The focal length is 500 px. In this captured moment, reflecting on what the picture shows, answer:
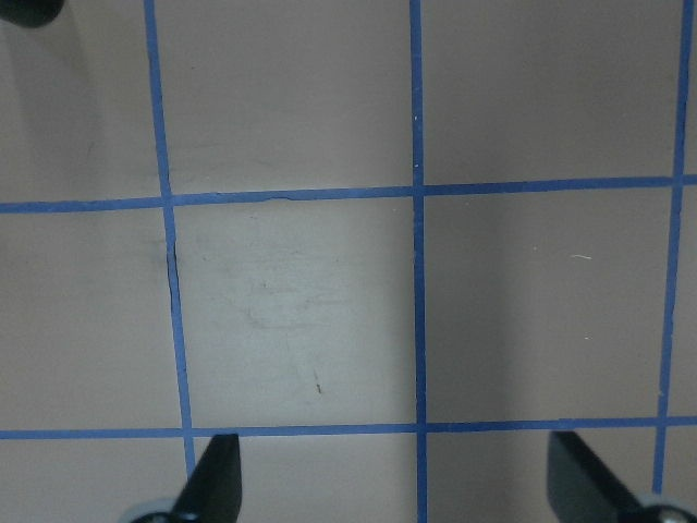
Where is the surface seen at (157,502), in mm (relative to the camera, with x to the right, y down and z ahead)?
(-209, 258, 535)

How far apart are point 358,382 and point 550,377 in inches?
7.51

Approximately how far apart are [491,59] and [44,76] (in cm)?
41.6

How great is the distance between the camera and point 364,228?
1.586 feet

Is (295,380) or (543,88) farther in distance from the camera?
(295,380)

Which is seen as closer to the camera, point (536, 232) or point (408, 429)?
point (536, 232)

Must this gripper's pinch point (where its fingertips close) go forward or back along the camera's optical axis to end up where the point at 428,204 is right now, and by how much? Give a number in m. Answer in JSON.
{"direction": "forward", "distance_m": 0.318}

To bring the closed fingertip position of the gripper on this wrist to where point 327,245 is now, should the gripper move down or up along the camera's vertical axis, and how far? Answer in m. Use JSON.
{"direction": "up", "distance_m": 0.073}

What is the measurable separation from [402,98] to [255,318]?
0.254 m

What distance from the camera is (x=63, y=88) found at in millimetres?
471

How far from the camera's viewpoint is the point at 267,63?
1.519ft

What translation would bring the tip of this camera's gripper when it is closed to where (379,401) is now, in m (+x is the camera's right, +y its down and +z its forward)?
(0.015, 0.084, 0.349)

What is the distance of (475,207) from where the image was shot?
0.477 meters

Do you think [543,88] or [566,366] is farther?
[566,366]

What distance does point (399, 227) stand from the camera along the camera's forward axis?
48.2 centimetres

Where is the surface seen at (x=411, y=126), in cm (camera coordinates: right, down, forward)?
(5.4, -12.4, 46.8)

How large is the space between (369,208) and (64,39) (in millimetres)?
323

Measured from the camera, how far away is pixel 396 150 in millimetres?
472

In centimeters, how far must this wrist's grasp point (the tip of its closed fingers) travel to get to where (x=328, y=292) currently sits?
33.7

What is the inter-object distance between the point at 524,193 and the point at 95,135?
41.0 centimetres

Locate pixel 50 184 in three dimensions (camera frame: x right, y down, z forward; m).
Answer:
(-0.292, -0.073, 0.485)

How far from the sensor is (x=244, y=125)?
0.472 m

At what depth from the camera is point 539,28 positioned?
0.451 metres

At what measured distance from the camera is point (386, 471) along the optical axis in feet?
1.709

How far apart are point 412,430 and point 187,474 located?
240 millimetres
